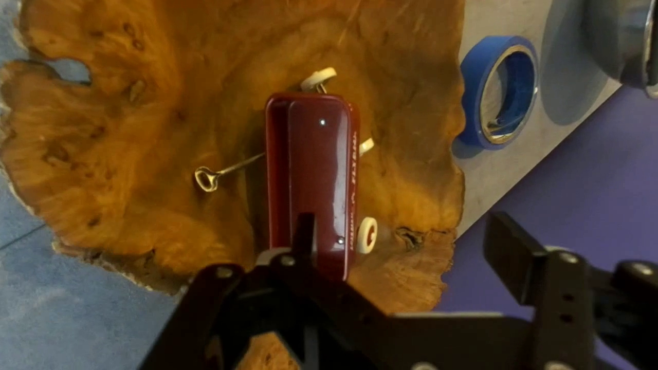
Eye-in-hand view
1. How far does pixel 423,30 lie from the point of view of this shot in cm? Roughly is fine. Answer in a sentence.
The camera is separated from pixel 423,30 by 23 cm.
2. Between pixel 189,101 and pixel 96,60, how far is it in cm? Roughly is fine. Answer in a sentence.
The Euclidean distance from pixel 96,60 to pixel 189,101 measures 5 cm.
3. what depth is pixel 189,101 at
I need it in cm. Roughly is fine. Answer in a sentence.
Pixel 189,101 has a depth from the camera of 17 cm.
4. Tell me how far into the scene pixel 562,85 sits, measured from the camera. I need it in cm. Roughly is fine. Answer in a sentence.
From the viewpoint of this photo, pixel 562,85 is 42 cm away.
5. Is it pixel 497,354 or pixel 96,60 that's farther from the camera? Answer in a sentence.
Ranking pixel 497,354 and pixel 96,60 by depth, the farther comes out as pixel 96,60.
